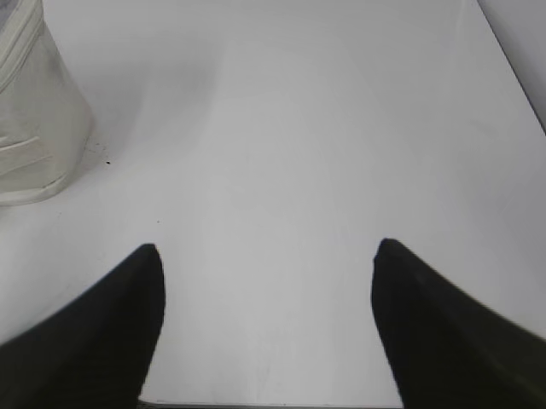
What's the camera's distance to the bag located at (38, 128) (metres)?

0.337 m

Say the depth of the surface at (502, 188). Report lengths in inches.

15.8 in

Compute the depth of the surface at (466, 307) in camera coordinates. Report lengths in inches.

3.3 in

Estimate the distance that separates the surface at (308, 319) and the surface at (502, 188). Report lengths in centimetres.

22.7 cm

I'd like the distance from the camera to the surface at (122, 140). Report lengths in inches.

17.6 in

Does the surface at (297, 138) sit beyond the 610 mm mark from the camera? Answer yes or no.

No

